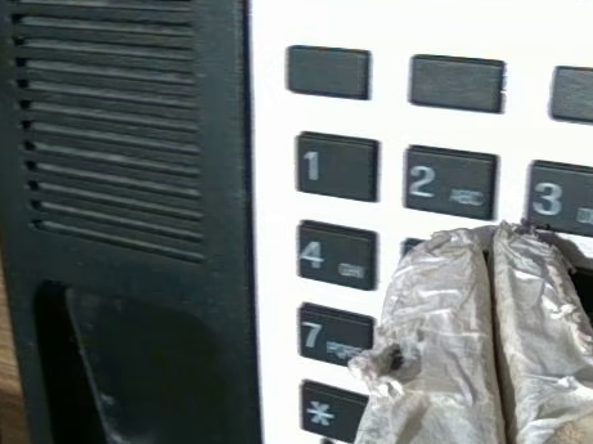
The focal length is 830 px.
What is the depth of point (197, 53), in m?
0.141
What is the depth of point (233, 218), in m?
0.148
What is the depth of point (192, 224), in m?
0.153
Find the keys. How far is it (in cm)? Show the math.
Location: (462, 187)
Endpoints: (406, 176), (495, 188)
Size in the image = sqrt((495 - 406)^2 + (188 - 176)^2) = 90 px
Real size ≈ 1.5 cm
Depth = focal length * real size / size in the image = 830 * 1.5 / 90 = 13.8 cm
